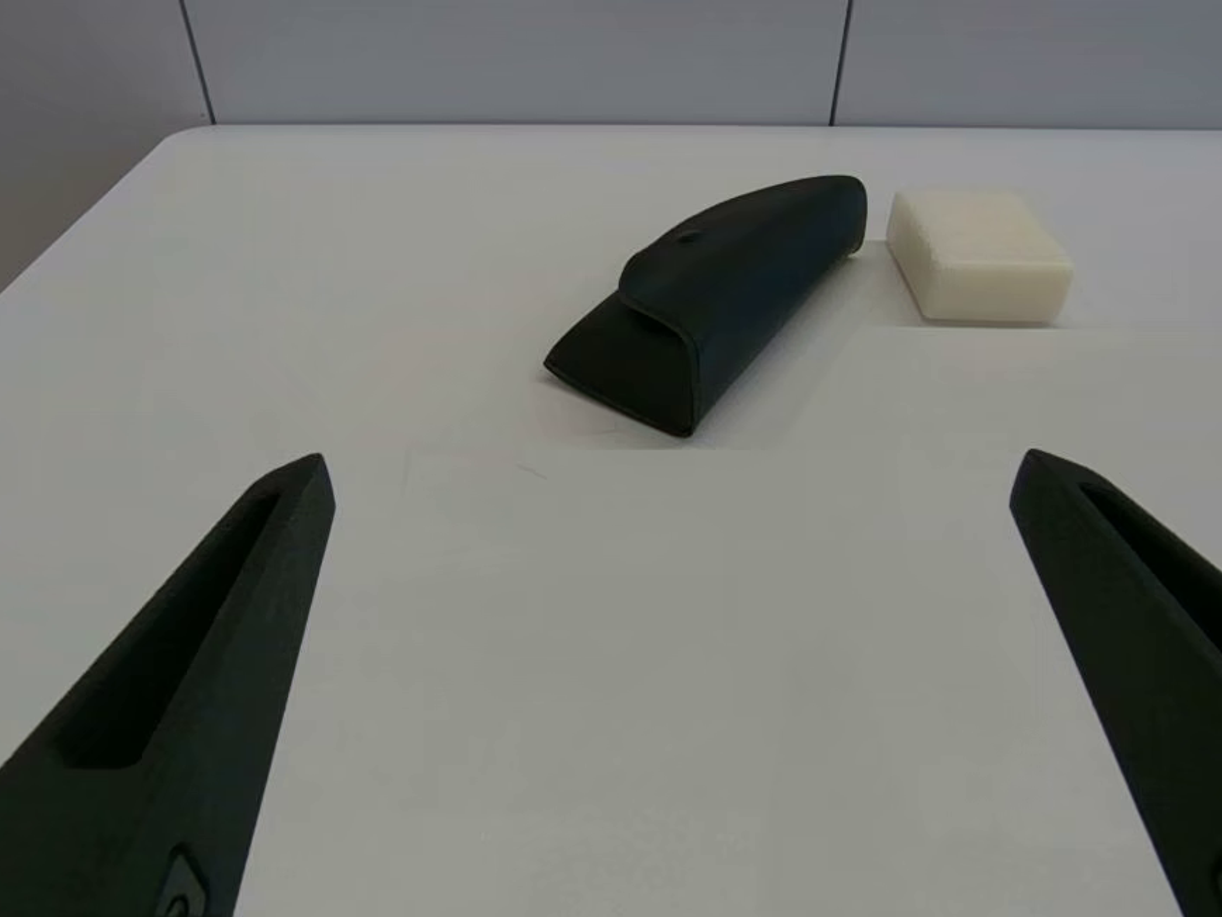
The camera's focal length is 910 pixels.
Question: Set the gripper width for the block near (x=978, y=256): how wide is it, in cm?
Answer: approx. 7.8 cm

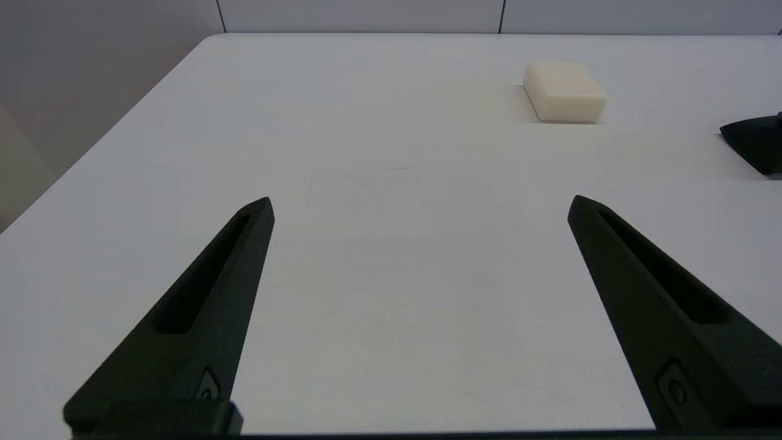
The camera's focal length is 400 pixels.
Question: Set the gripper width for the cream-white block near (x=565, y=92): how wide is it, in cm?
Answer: approx. 7.6 cm

